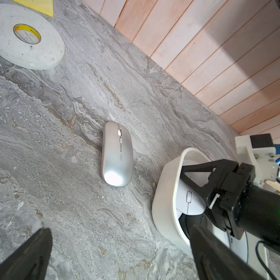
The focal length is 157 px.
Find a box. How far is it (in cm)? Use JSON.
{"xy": [165, 194], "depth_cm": 24.8}
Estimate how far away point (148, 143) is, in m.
0.33
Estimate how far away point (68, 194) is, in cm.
21.8
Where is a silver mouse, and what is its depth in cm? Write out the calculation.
Position in the image: (117, 154)
Edge pixels: (116, 186), (119, 123)
Apparent size = √((119 - 116)² + (186 - 123)²) = 63 px
Physical size ≈ 10.4 cm
Distance from the camera = focal length × physical size / apparent size = 157 × 10.4 / 63 = 25.9 cm
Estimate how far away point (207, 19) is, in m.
0.40
